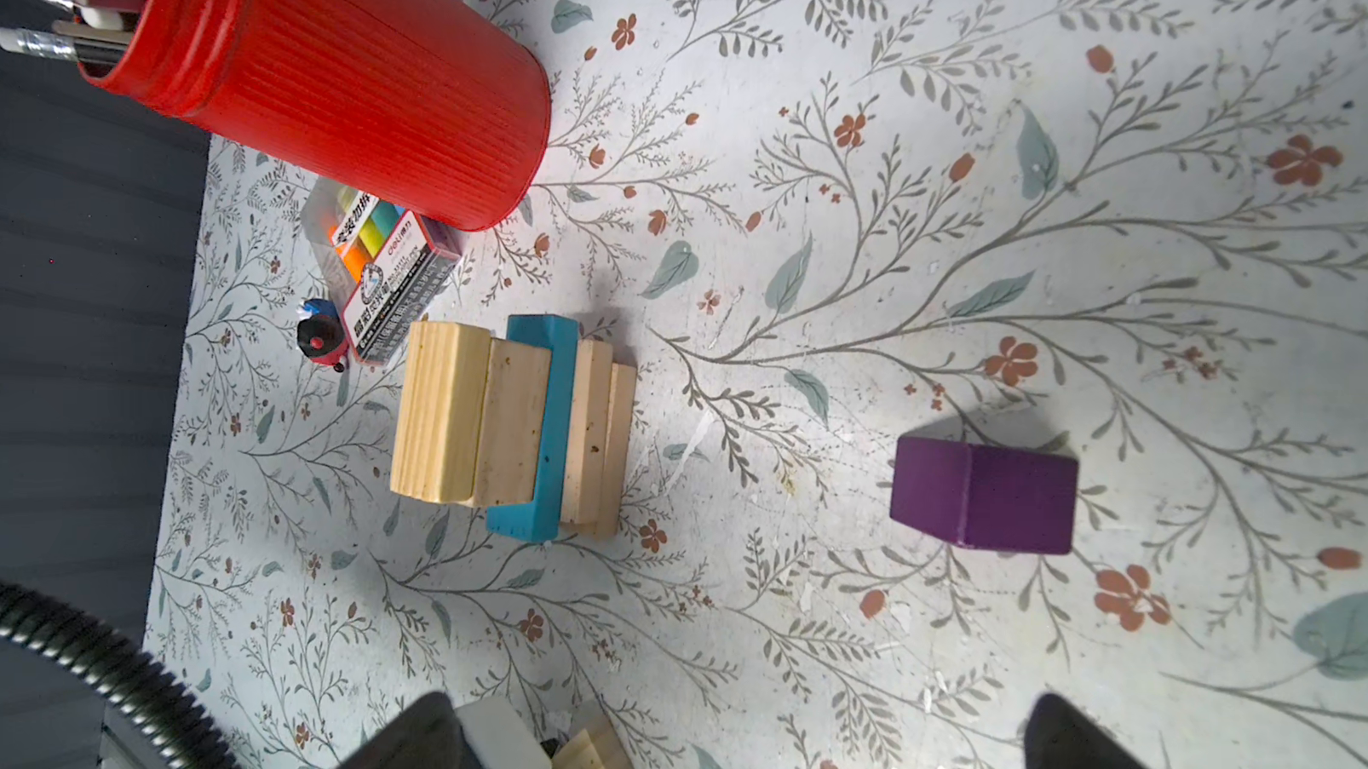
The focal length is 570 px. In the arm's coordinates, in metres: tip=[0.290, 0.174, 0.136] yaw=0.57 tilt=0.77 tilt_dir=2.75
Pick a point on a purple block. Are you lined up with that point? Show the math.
Purple block: pixel (985, 497)
Going straight down, the gripper lands at: (909, 597)
Error right in the picture: about 0.030 m
Error up in the picture: about 0.033 m
Picture right, in the arm's axes = (cos(yaw), sin(yaw)) = (cos(0.57), sin(0.57)) = (0.842, 0.540)
Picture up, in the arm's axes = (-sin(yaw), cos(yaw)) = (-0.540, 0.842)
Move = error right * picture right + error up * picture up = 0.030 * (0.842, 0.540) + 0.033 * (-0.540, 0.842) = (0.007, 0.044) m
Target = tip + move = (0.290, 0.174) + (0.007, 0.044) = (0.297, 0.218) m
Distance to move = sqrt(0.007^2 + 0.044^2) = 0.045 m
Lined up (within 0.02 m)? 0.045 >= 0.02, so no
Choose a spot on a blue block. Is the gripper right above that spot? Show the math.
Blue block: pixel (530, 522)
Going straight down, the gripper lands at: (909, 597)
Error right in the picture: about -0.143 m
Error up in the picture: about 0.023 m
Picture right, in the arm's axes = (cos(yaw), sin(yaw)) = (cos(0.57), sin(0.57)) = (0.842, 0.540)
Picture up, in the arm's axes = (-sin(yaw), cos(yaw)) = (-0.540, 0.842)
Move = error right * picture right + error up * picture up = -0.143 * (0.842, 0.540) + 0.023 * (-0.540, 0.842) = (-0.133, -0.058) m
Target = tip + move = (0.290, 0.174) + (-0.133, -0.058) = (0.157, 0.116) m
Distance to move = sqrt((-0.133)^2 + (-0.058)^2) = 0.145 m
Lined up (within 0.02 m)? 0.145 >= 0.02, so no
